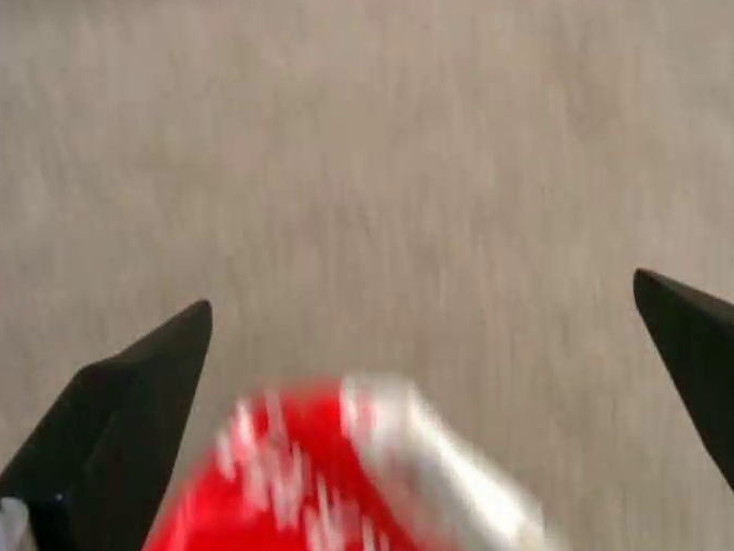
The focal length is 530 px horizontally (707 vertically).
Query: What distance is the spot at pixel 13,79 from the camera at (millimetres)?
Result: Around 240 millimetres.
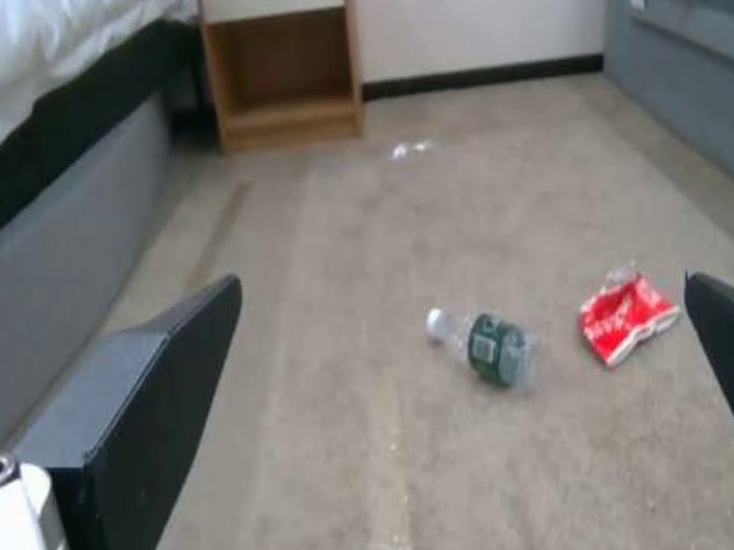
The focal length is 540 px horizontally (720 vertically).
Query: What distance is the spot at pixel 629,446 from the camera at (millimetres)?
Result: Around 591 millimetres.
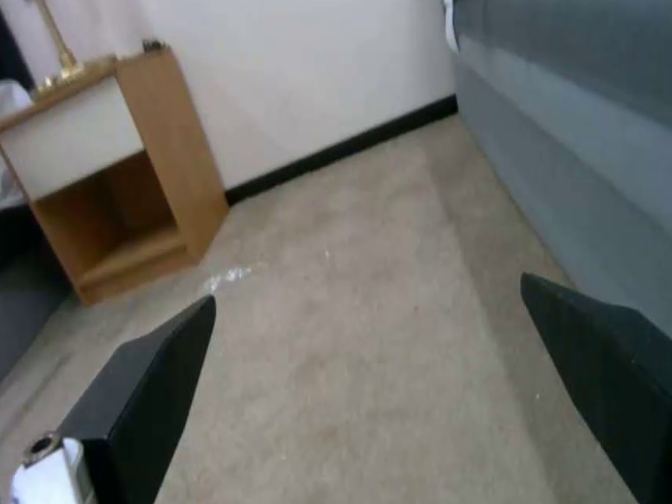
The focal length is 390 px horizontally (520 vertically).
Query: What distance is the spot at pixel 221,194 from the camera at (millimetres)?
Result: Around 1310 millimetres.
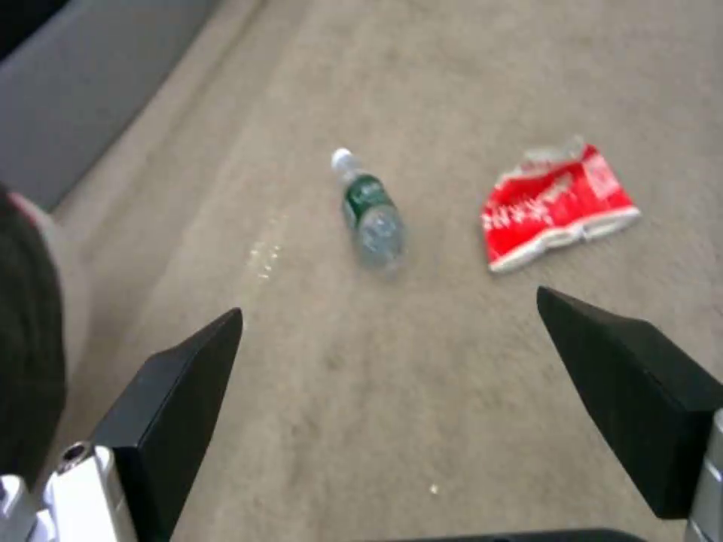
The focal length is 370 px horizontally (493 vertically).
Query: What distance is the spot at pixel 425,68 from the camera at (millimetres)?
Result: Around 643 millimetres.
